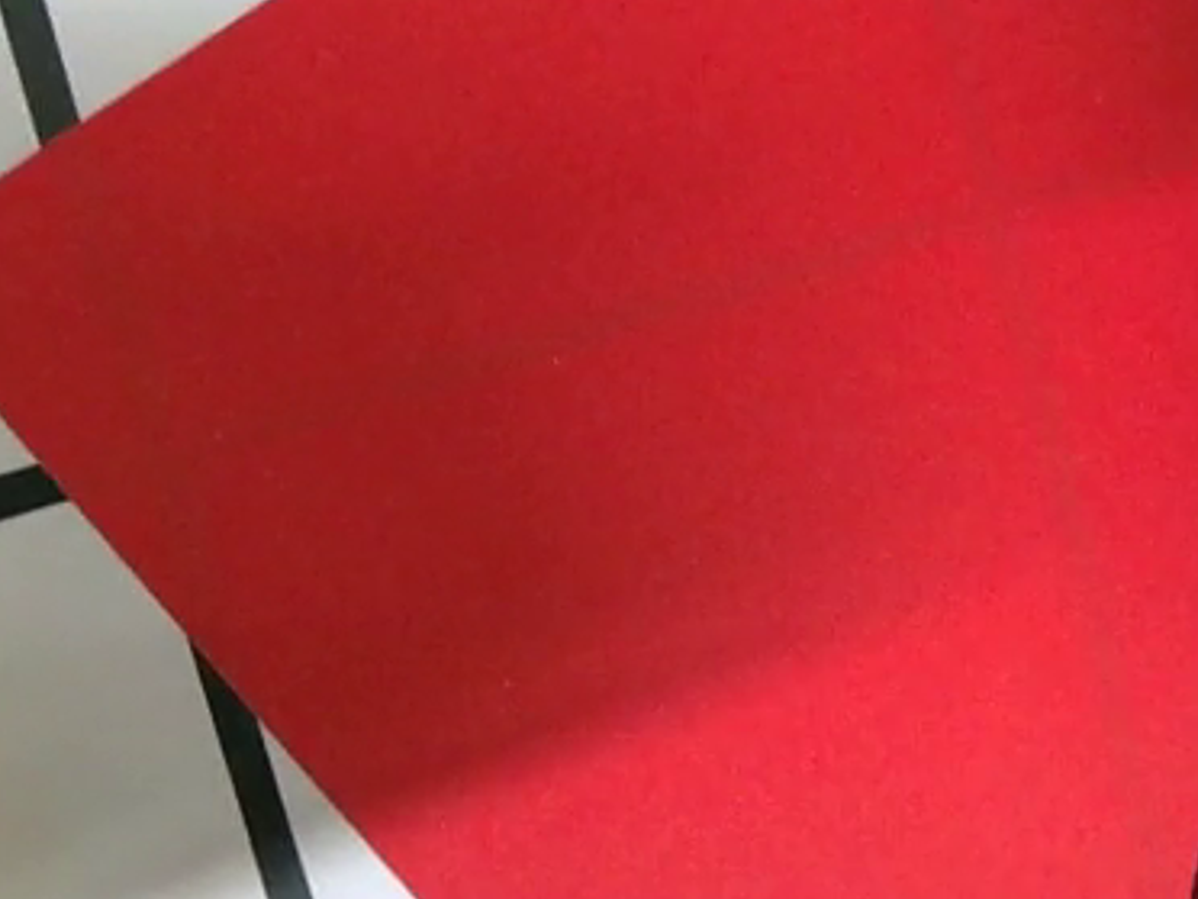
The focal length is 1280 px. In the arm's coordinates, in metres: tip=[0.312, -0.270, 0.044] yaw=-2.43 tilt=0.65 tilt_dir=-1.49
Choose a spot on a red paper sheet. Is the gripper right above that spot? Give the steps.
Red paper sheet: at (842, 359)
Where the gripper would land: (436, 747)
Offset right in the image ≈ 0.047 m
Offset up in the image ≈ 0.040 m
Image right, in the arm's axes = (cos(yaw), sin(yaw)) = (cos(-2.43), sin(-2.43)) = (-0.757, -0.653)
Image up, in the arm's axes = (-sin(yaw), cos(yaw)) = (0.653, -0.757)
Move = offset right × image right + offset up × image up = 0.047 × (-0.757, -0.653) + 0.040 × (0.653, -0.757) = (-0.009, -0.061) m
Target = tip + move = (0.312, -0.270) + (-0.009, -0.061) = (0.303, -0.331) m
Length of the move = √((-0.009)² + (-0.061)²) = 0.062 m
Lined up (within 0.02 m)? 0.062 ≥ 0.02, so no
